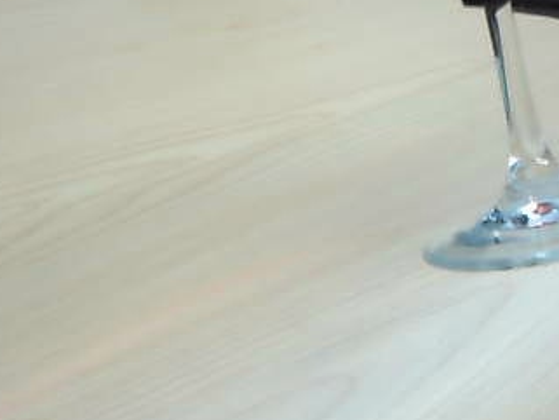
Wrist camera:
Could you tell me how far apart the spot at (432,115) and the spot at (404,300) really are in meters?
approximately 0.207m
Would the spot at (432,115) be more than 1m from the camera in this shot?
no
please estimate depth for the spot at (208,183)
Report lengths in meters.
approximately 0.449m
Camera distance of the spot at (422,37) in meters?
approximately 0.667m
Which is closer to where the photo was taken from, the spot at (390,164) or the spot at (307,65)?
the spot at (390,164)
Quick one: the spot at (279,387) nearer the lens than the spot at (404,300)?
yes
